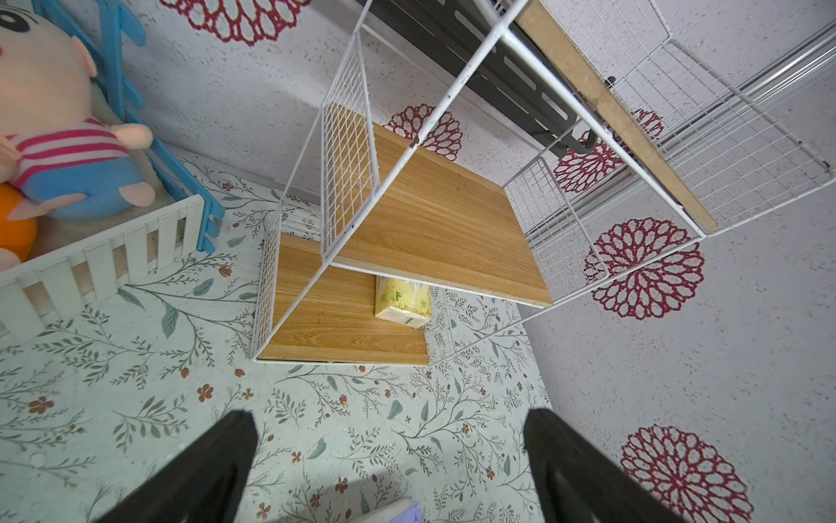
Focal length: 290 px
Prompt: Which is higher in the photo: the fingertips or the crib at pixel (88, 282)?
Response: The crib at pixel (88, 282).

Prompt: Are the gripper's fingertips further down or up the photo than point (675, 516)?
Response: Up.

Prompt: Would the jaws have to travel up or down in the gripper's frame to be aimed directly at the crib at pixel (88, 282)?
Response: Down.

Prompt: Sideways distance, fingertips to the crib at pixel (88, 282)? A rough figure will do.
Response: 31 centimeters to the left.

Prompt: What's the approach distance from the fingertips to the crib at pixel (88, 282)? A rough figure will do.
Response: 19 centimeters.

